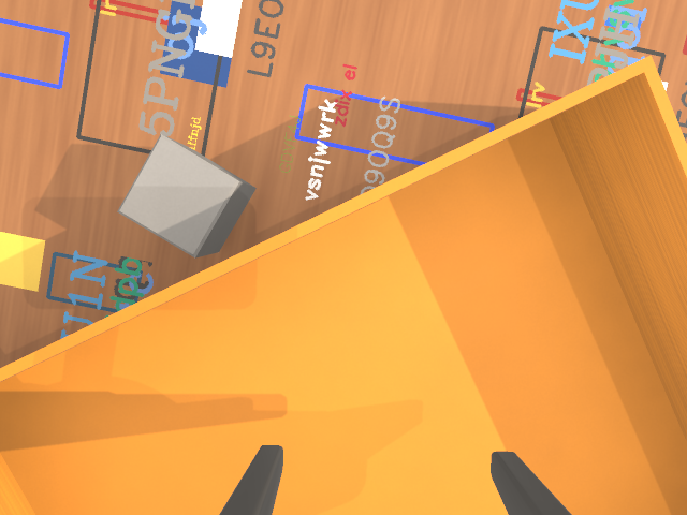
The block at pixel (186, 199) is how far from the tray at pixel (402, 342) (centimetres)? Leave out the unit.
8.8
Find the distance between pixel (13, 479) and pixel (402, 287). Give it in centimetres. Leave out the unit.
16.0
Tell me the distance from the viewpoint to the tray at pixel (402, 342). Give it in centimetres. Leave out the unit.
15.4
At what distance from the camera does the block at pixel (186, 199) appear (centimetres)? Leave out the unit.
12.6
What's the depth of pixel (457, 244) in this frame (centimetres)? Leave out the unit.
15.1
